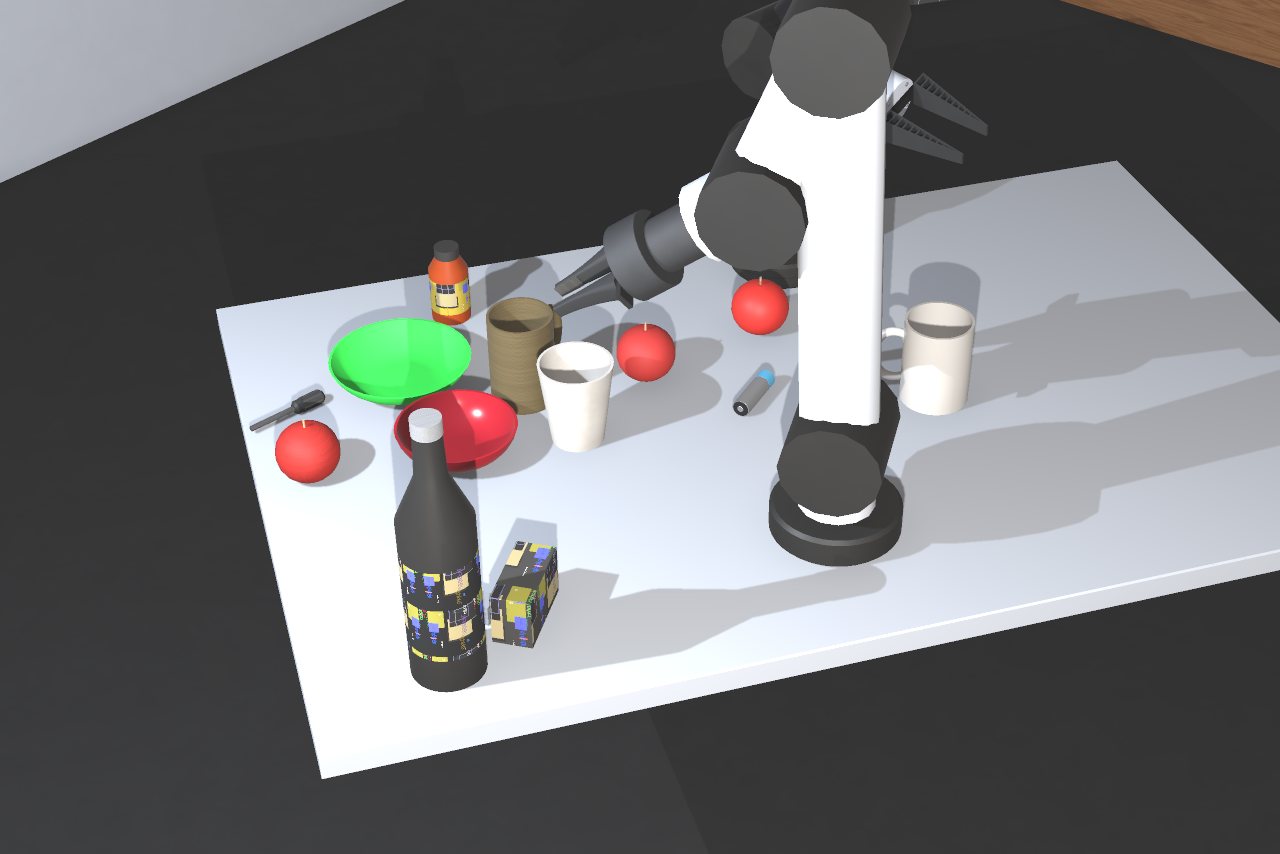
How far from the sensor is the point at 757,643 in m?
1.996

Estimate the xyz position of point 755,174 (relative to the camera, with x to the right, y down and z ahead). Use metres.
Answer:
(0.107, -0.234, 1.864)

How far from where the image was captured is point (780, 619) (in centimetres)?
202.4

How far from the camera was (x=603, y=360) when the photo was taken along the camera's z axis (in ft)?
7.358

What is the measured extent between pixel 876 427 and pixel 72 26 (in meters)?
2.909

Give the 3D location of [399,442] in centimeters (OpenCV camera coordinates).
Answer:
(-26.4, 1.7, 220.8)

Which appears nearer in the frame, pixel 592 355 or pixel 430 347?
pixel 592 355

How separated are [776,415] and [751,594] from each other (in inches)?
12.29

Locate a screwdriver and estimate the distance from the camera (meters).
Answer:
(295, 407), 2.309 meters

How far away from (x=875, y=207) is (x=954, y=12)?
329.7 centimetres

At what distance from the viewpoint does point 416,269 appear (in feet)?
13.403

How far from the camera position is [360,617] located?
2036 millimetres

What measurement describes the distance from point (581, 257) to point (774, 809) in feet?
2.846

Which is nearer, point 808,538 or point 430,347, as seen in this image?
point 808,538

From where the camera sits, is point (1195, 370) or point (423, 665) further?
point (1195, 370)

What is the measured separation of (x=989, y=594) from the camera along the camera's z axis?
2.050 metres

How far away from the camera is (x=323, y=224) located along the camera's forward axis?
4235 mm

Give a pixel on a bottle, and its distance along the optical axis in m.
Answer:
(439,567), 1.854 m

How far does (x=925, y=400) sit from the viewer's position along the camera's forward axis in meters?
2.291
